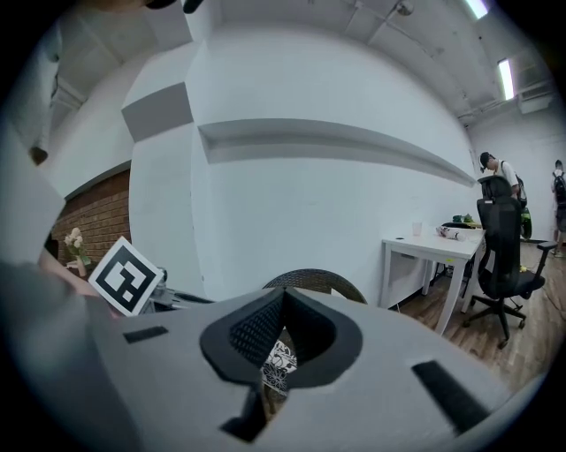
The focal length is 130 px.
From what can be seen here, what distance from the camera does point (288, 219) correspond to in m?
0.768

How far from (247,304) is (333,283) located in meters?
0.712

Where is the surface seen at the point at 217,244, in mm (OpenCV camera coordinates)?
(-379, 125, 711)

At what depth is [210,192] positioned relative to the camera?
0.702 m

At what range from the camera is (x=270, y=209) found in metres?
0.752

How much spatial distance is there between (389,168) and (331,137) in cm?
56.5

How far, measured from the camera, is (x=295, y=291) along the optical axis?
0.098m

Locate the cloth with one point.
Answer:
(276,365)

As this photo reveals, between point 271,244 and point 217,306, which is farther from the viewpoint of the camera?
point 271,244

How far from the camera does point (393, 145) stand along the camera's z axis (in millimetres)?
812

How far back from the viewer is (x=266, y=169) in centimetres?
74.7

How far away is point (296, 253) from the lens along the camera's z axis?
2.543 ft

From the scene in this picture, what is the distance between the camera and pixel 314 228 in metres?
0.790

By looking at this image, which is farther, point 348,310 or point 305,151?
point 305,151

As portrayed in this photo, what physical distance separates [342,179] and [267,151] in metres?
0.511

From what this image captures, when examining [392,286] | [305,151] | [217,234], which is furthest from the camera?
[392,286]

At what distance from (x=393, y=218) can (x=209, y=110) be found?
1.428 metres

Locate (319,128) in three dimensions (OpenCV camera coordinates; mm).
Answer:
(211, -564, 691)
